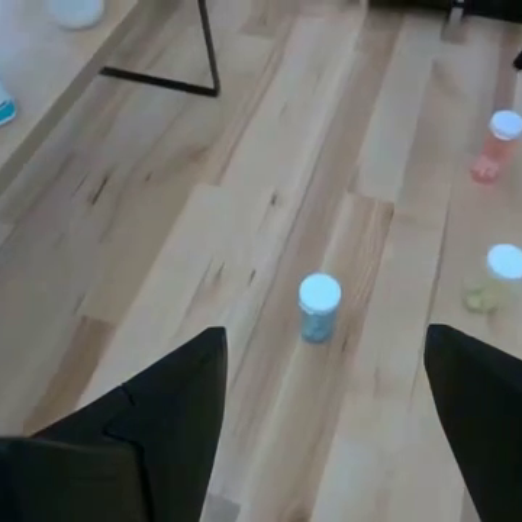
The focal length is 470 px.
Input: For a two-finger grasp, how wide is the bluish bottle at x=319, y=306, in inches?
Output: 1.0
